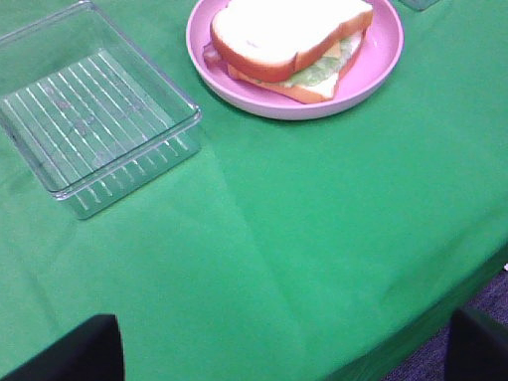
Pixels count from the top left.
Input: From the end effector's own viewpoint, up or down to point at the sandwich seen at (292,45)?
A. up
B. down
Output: A. up
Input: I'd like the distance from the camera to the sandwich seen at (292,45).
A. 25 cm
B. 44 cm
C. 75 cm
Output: B. 44 cm
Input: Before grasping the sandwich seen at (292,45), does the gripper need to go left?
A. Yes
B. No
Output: B. No
